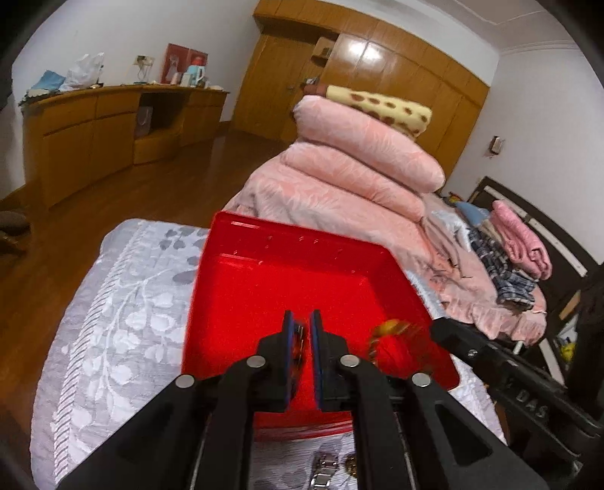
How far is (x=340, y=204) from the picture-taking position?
0.771 meters

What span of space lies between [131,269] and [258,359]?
0.232 metres

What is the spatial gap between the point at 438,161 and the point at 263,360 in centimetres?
367.7

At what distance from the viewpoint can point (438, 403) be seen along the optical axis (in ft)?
0.166

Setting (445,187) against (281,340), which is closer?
(281,340)

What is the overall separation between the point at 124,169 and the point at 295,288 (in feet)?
5.719

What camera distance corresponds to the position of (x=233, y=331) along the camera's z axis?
219 mm

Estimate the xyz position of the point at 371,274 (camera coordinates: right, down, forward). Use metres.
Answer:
(0.110, 0.027, 0.356)

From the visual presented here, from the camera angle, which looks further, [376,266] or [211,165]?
[211,165]

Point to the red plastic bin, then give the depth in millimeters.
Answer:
(264, 287), 284 millimeters

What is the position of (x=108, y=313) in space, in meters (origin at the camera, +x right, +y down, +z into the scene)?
(-0.194, 0.056, 0.167)

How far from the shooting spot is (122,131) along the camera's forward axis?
39.47 inches

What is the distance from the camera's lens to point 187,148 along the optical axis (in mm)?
1970

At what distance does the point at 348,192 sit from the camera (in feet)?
2.841

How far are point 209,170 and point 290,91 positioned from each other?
2280 mm

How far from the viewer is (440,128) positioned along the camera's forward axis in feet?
8.221

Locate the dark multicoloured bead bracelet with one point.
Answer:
(299, 339)

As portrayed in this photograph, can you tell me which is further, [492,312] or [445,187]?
[445,187]

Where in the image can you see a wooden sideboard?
(94, 128)

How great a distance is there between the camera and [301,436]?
0.140 meters
